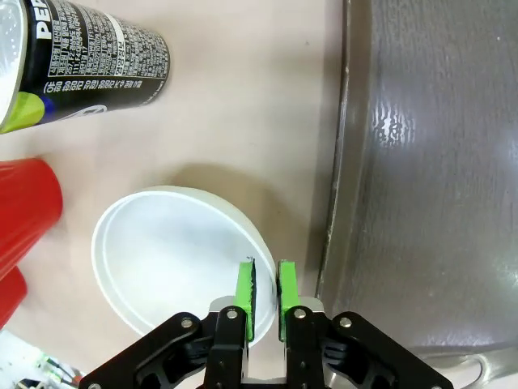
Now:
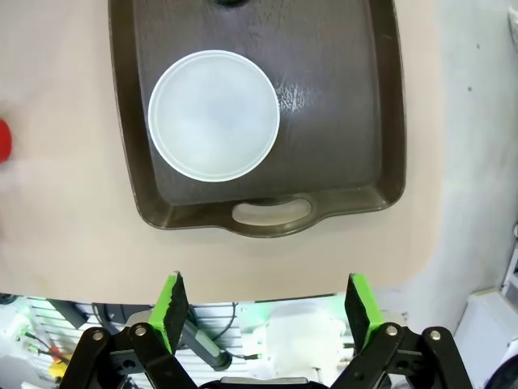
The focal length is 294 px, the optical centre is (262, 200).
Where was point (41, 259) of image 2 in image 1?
[102, 353]
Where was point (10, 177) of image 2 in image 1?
[60, 254]
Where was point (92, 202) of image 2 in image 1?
hidden
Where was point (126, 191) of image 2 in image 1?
[273, 336]
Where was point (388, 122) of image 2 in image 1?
out of view
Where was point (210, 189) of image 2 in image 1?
hidden
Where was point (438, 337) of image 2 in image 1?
on the gripper
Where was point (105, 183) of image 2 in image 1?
hidden
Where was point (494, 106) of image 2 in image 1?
out of view
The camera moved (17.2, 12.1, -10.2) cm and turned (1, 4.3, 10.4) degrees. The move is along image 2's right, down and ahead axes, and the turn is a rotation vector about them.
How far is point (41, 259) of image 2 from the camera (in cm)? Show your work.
In image 1: (102, 353)
Lens distortion: too large to triangulate
Depth by eye ≈ 35.7 cm
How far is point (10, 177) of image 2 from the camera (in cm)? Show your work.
In image 1: (60, 254)
Lens distortion: too large to triangulate
Depth by eye ≈ 31.2 cm
